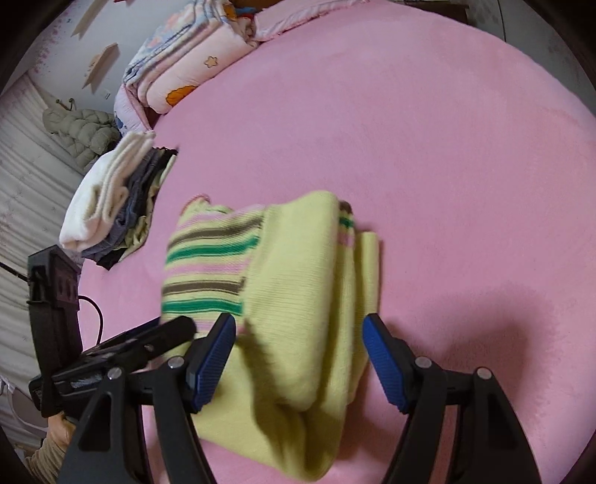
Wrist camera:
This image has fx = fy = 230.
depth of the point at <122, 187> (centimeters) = 35.1
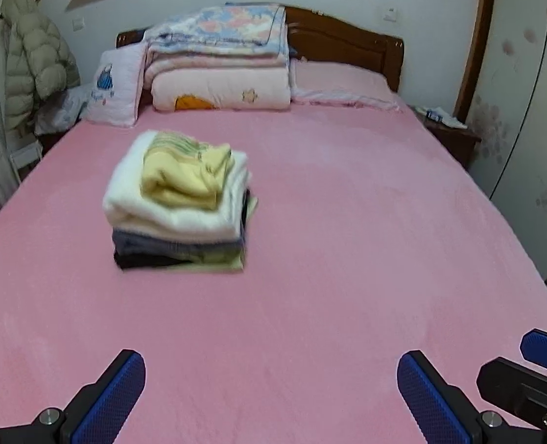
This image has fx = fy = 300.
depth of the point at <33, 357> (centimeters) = 38.9
